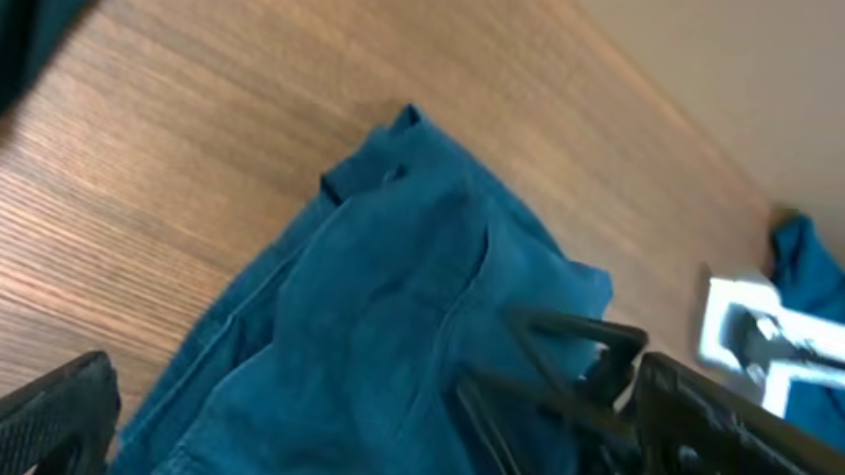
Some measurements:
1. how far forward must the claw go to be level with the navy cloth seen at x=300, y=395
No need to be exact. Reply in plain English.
12cm more.
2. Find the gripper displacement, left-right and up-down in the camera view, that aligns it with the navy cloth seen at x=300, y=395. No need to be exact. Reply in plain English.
4cm to the left and 13cm down.
